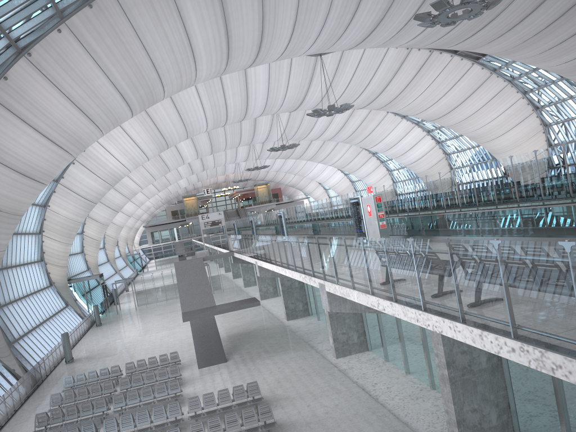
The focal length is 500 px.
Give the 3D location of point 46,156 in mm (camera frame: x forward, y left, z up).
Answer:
(25331, 12240, 3042)

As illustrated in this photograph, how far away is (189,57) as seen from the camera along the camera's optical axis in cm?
2631

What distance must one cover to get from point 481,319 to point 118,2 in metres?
20.9

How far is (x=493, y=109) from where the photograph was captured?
50038 mm

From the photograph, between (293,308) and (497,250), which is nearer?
(497,250)

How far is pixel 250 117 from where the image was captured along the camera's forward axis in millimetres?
49631

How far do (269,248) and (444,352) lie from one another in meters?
7.60

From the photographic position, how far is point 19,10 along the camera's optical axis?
18468mm

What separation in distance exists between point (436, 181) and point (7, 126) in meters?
18.7

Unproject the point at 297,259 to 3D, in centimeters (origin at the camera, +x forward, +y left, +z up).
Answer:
(1406, -28, -121)

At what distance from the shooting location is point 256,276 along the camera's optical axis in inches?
1650

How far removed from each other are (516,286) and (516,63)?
1766 inches

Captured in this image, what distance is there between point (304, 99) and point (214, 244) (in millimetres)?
16175

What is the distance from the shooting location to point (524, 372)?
39.8 feet

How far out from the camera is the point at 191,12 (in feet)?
77.4

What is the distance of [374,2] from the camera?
1096 inches

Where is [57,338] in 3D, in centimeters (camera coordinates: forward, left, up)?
(3560, 1648, -873)

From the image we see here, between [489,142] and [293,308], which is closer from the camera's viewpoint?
[293,308]

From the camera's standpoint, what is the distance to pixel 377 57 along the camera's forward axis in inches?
1719

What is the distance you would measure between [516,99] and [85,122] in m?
40.5

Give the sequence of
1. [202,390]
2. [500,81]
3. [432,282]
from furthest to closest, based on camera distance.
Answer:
[500,81] → [202,390] → [432,282]

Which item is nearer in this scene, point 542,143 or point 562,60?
point 562,60

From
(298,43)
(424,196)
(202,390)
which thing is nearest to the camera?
(424,196)
